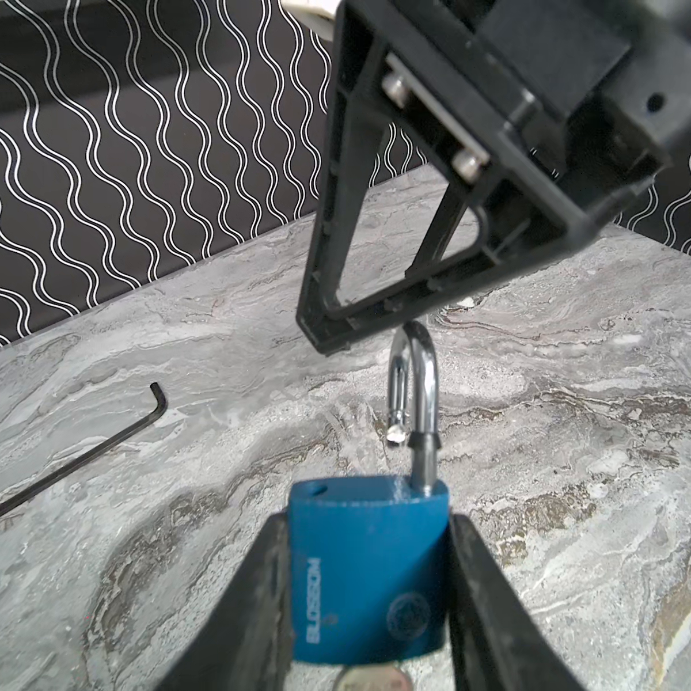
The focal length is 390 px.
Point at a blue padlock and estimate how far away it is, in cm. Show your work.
Location: (369, 526)
Edge pixels: (289, 497), (447, 490)
Size in the image = √((447 - 289)² + (497 - 490)²) = 158 px
True size ≈ 3.5 cm
Depth = focal length · true size / size in the image = 390 · 3.5 / 158 = 8.6 cm
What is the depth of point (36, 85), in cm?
41.1
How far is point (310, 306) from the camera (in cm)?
11.4
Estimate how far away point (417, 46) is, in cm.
7.0
